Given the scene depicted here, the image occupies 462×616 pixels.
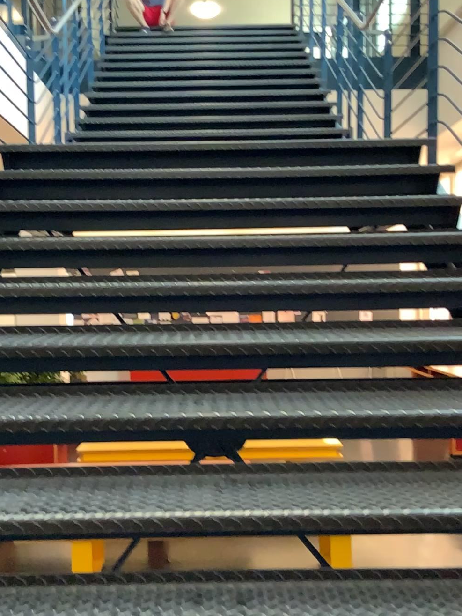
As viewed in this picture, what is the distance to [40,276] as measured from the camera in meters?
2.56

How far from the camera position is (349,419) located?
1933mm

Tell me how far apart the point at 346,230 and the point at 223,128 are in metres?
1.22

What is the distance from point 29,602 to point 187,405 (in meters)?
0.66

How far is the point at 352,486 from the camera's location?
176cm

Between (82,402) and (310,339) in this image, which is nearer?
(82,402)

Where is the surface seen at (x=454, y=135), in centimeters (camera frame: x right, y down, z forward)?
(100, -77, 341)

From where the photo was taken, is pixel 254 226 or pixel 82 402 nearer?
pixel 82 402

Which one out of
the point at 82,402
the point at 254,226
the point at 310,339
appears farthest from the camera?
the point at 254,226

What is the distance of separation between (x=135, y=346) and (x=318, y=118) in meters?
2.31

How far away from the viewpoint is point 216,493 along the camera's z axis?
5.75 feet

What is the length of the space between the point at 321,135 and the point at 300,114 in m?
0.30

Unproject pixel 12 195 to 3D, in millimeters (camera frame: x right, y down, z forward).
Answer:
(-935, -481, 3206)

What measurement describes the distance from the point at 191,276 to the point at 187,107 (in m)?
1.86

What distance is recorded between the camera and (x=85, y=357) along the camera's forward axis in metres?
2.18

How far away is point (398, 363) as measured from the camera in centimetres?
223

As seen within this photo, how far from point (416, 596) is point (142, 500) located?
635 millimetres

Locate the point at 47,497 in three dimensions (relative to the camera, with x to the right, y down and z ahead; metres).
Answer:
(-0.42, 0.44, 1.70)

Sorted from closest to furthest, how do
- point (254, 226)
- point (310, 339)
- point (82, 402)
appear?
point (82, 402) → point (310, 339) → point (254, 226)

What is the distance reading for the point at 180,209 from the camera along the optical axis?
10.6 feet

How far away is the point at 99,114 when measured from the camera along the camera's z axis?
4051 millimetres

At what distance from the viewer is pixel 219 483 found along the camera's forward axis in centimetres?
180
